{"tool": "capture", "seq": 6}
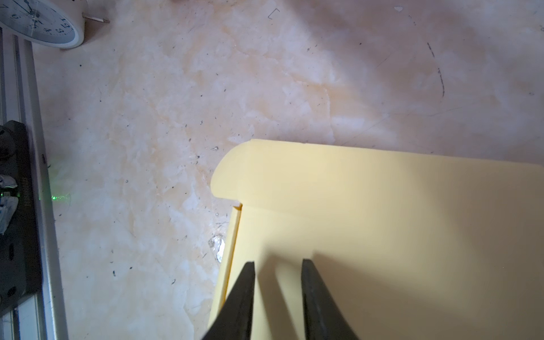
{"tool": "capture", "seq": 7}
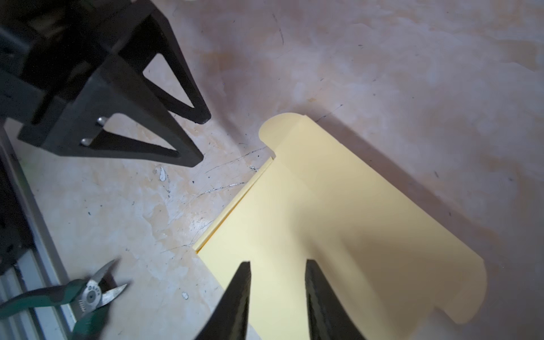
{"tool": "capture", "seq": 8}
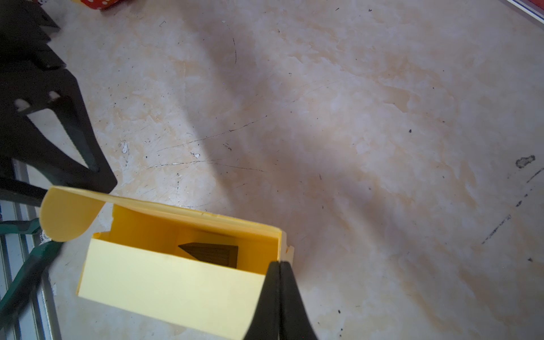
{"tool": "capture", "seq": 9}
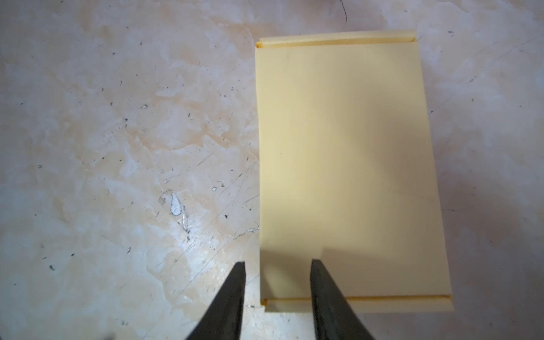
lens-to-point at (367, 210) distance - 10.7 centimetres
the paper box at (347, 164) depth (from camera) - 11.0 centimetres
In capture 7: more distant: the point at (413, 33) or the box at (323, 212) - the point at (413, 33)
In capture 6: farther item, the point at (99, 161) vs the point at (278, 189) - the point at (99, 161)
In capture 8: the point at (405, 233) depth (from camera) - 20.8 centimetres
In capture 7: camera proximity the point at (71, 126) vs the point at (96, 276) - the point at (71, 126)
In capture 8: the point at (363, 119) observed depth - 24.6 centimetres
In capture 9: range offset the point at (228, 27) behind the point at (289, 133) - 5.6 centimetres
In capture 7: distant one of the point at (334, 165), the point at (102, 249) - the point at (102, 249)
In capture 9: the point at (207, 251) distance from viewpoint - 14.5 centimetres
